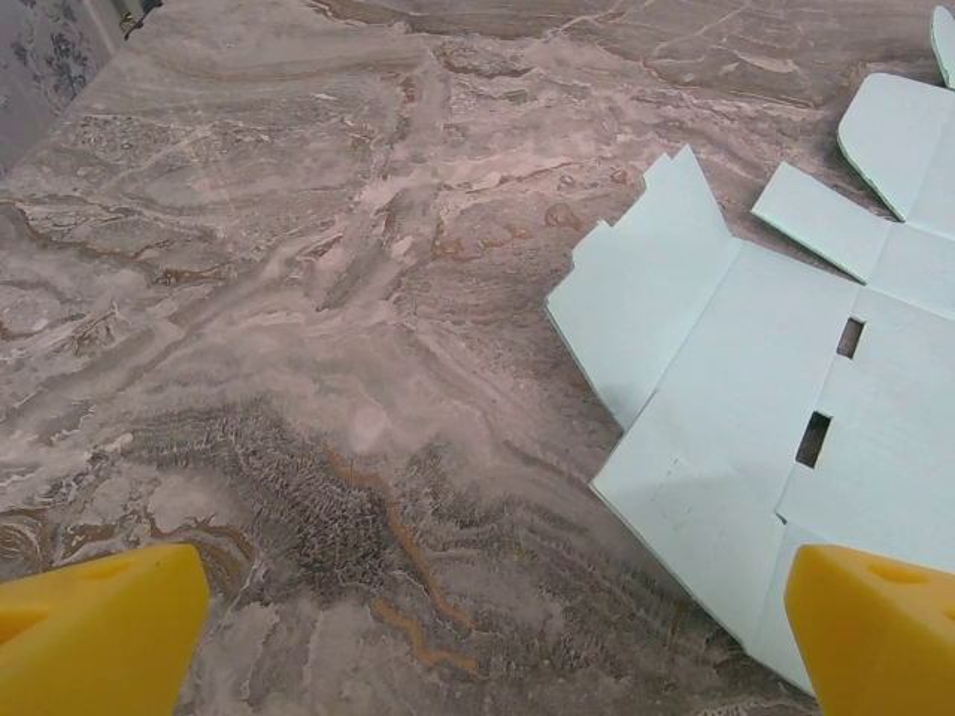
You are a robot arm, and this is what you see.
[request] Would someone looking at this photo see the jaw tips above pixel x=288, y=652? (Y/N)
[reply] Y
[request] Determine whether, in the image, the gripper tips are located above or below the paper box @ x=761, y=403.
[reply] below
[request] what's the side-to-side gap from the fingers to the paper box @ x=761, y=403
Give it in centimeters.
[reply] 8.0 right
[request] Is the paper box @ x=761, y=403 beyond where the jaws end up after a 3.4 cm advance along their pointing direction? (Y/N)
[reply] Y
